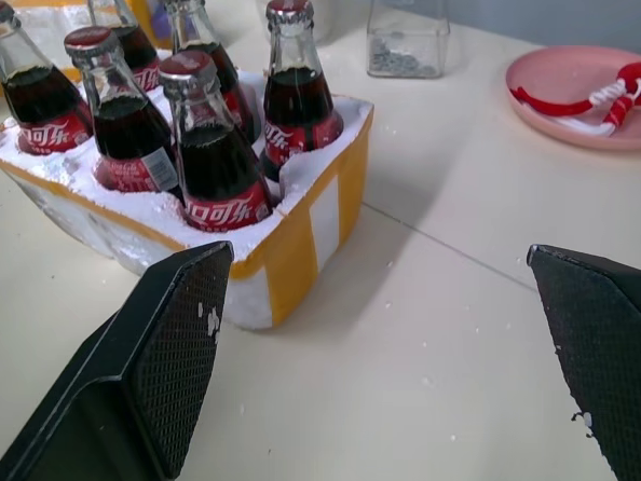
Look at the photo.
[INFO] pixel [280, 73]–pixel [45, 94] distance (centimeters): 16.8
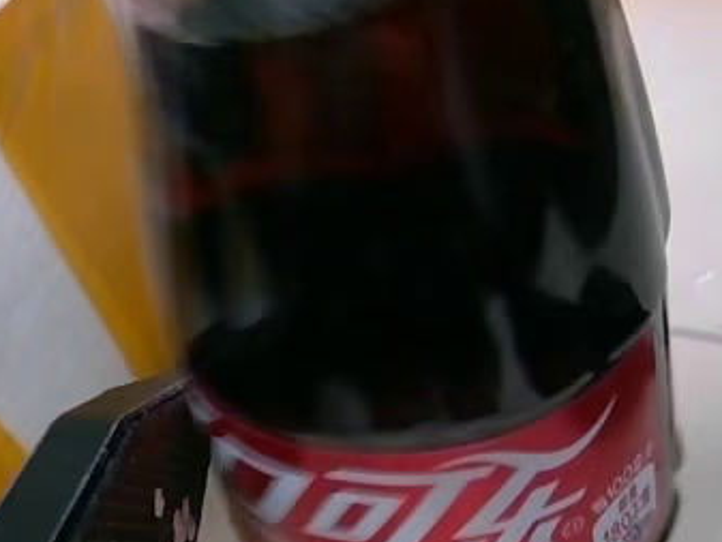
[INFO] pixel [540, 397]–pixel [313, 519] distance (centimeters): 2.4
